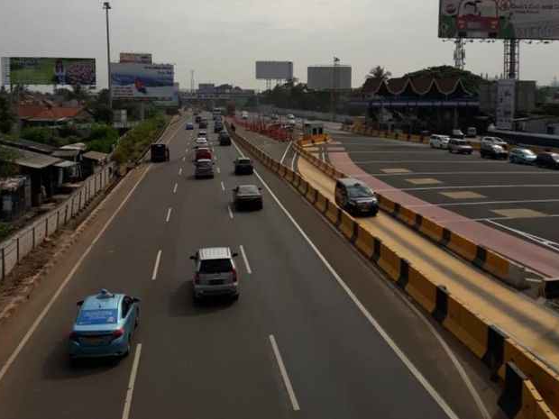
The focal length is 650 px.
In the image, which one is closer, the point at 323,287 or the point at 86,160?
the point at 323,287

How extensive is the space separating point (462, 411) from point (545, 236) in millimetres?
18825

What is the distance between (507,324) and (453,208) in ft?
66.4

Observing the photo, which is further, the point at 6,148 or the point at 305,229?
the point at 6,148

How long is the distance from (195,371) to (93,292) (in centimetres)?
829

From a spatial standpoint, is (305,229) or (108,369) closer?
(108,369)

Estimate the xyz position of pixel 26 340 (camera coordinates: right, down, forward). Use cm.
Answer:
(-678, 350, 1749)

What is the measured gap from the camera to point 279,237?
29.7 metres

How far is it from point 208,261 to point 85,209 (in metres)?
21.5

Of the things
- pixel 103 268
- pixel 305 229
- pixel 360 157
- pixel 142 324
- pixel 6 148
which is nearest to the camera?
pixel 142 324

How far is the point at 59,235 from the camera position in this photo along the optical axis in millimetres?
30410

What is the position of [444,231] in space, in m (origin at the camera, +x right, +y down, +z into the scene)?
(7.01, 0.92, 27.33)

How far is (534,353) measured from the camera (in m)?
15.3

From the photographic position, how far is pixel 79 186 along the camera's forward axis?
1693 inches

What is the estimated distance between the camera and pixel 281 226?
32.3 m

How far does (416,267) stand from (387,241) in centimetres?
479

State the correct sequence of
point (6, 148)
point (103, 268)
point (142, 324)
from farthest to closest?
point (6, 148), point (103, 268), point (142, 324)

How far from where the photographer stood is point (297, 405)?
12.9m

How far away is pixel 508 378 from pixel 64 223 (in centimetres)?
2621

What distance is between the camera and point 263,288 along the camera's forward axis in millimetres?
21513

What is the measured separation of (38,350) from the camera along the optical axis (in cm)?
1665

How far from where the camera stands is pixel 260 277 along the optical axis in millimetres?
22829

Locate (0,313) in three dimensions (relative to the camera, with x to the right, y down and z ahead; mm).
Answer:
(-8178, 3039, 19136)
